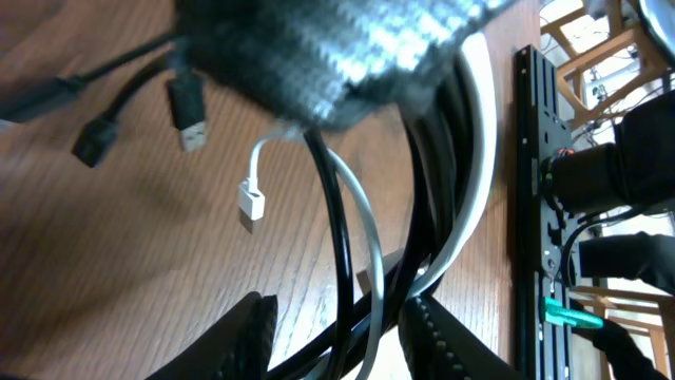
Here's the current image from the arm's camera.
The small plug at 85,151 is on the left or the right of the end effector? -> From what I can see, left.
What's the remaining forward stroke to the small plug at 85,151? Give it in cm. -> Around 9.7 cm to go.
